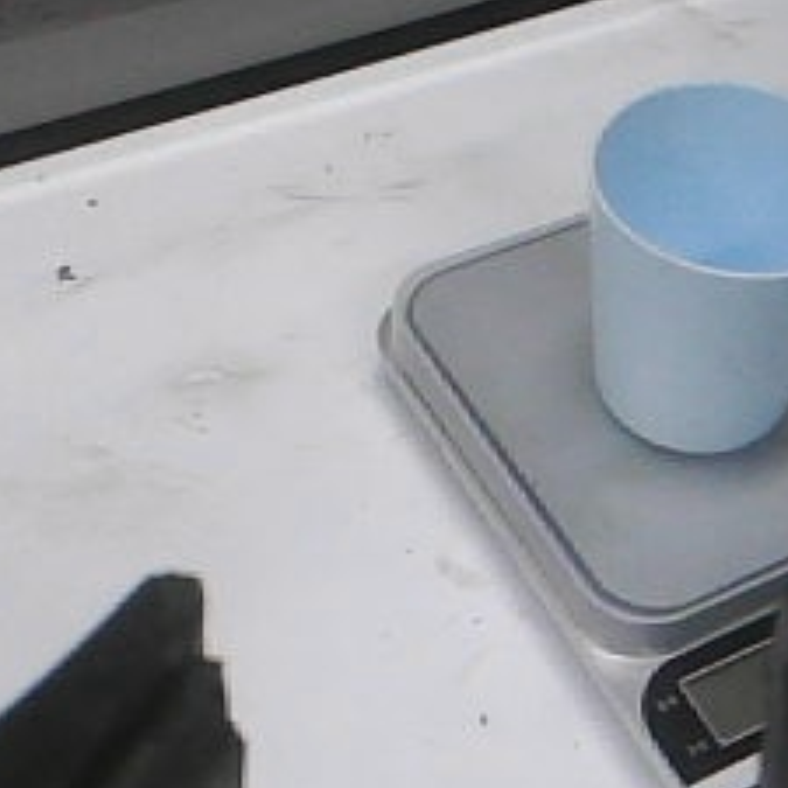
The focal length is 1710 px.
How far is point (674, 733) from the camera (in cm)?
43.4
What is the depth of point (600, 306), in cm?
45.8
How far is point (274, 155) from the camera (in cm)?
61.6
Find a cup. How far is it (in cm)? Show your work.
Location: (733, 201)
Endpoints: (731, 85), (731, 450)
Apparent size = 450 − 85 = 365 px
Real size ≈ 9.9 cm
Depth = focal length × real size ÷ apparent size = 1710 × 9.9 ÷ 365 = 46.4 cm
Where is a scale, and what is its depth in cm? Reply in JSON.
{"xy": [663, 558], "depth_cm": 45.4}
